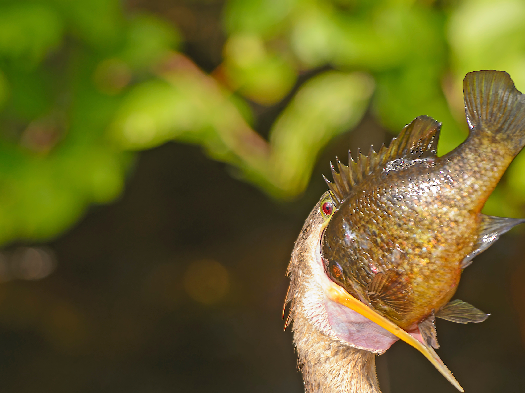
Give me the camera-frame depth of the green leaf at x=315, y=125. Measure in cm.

64 cm.

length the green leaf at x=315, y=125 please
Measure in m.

0.08 m.

